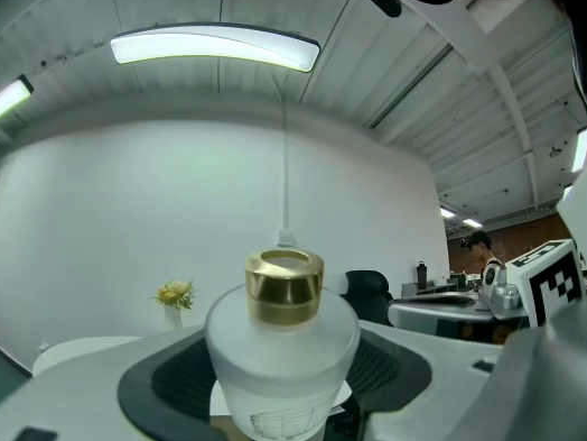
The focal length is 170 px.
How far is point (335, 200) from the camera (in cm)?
106.2
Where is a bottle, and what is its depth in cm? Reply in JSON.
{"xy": [282, 379], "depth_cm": 5.3}
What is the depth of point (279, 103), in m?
1.107
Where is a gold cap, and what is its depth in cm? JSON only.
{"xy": [285, 285], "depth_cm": 5.6}
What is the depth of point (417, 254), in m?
1.219
